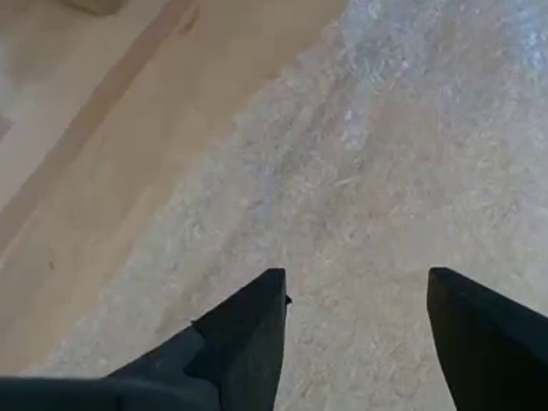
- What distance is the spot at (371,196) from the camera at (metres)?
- About 0.20 metres
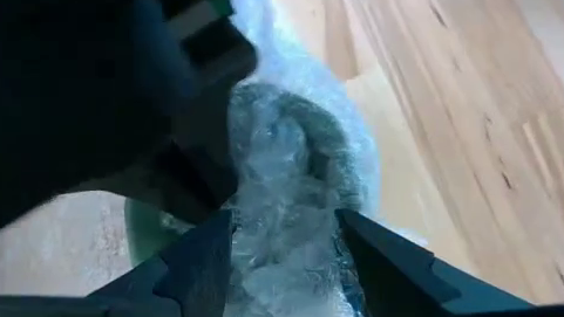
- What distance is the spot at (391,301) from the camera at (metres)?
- About 0.07 metres
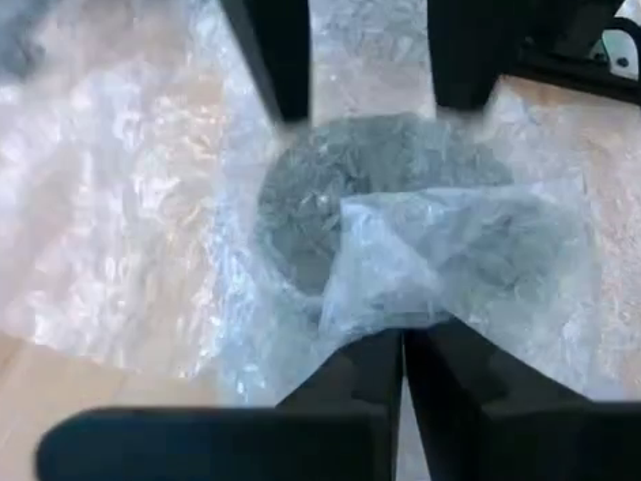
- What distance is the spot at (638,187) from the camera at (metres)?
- About 0.28 metres
